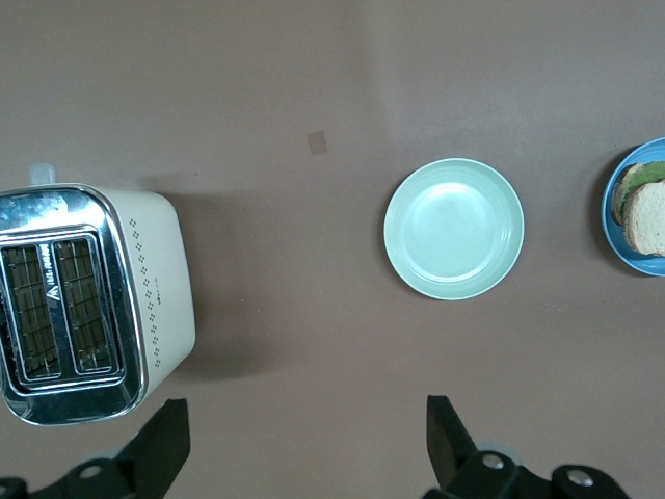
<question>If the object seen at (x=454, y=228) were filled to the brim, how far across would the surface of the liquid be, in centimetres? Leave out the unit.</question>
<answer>18.2</answer>
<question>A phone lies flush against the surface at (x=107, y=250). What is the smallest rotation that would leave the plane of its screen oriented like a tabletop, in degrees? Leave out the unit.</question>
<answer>8</answer>
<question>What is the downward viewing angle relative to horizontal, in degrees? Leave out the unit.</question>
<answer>84</answer>
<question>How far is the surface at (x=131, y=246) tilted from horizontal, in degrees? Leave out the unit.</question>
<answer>87</answer>
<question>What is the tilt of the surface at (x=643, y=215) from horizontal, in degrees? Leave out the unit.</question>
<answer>5</answer>
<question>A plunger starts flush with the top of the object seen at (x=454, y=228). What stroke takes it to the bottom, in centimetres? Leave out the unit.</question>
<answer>1.3</answer>
